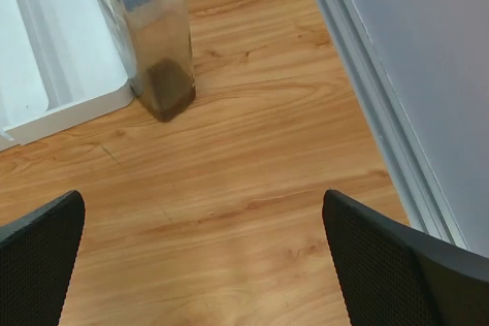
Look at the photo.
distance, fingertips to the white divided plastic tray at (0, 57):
41.2 centimeters
